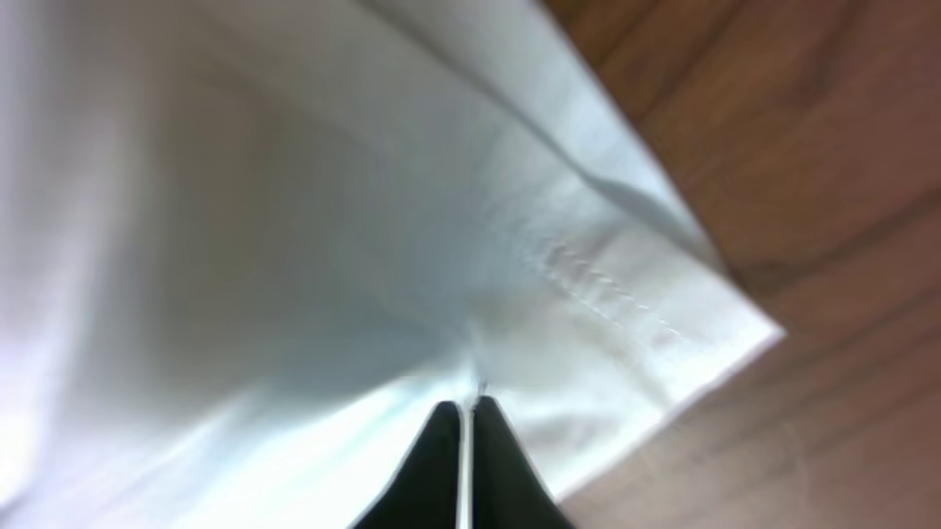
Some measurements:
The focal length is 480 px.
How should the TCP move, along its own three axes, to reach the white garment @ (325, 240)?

left: 2.9 centimetres, up: 3.5 centimetres and forward: 1.9 centimetres

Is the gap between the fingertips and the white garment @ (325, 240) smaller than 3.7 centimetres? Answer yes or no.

no

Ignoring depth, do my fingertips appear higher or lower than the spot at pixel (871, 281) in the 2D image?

lower

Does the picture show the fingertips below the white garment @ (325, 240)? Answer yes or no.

yes

